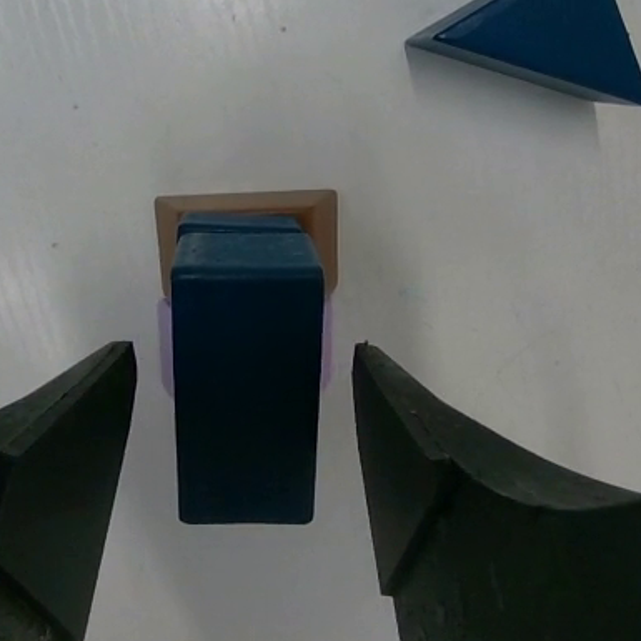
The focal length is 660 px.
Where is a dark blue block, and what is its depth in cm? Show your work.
Pixel: (247, 382)
Edges: (173, 367), (320, 367)
Apparent size = 320 - 173 = 147 px
Physical size: about 2.9 cm
Depth = focal length * physical size / apparent size = 660 * 2.9 / 147 = 13.0 cm
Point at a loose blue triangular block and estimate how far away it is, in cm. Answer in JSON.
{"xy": [543, 30], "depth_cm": 14.9}
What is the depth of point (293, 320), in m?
0.12
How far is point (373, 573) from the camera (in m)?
0.23
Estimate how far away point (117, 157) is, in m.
0.18
